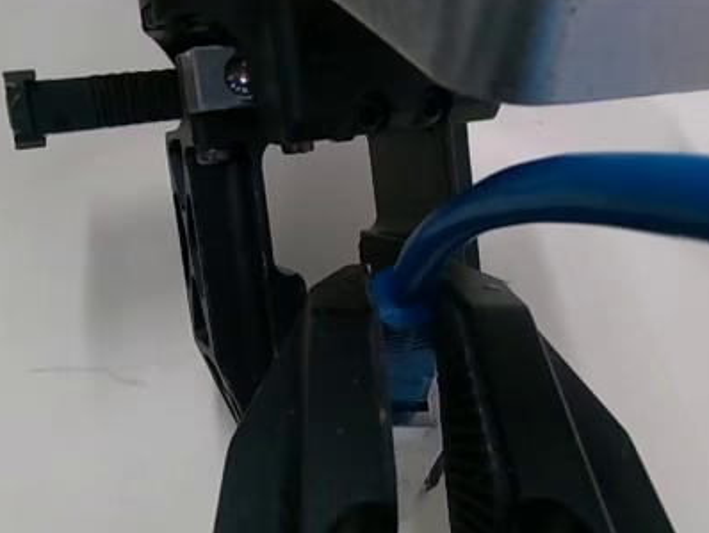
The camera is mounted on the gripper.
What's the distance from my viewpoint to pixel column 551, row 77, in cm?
5.0

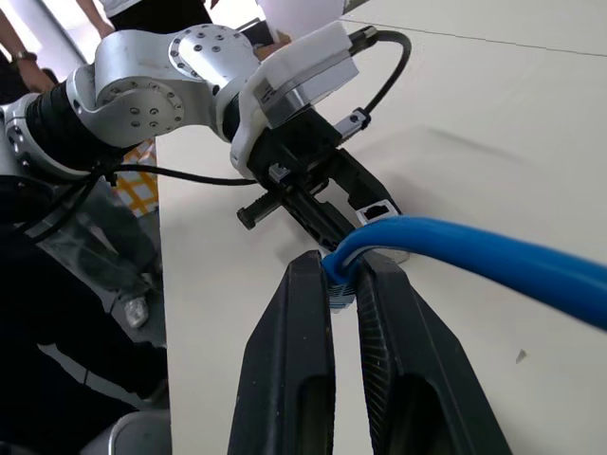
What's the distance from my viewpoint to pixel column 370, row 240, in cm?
6.9

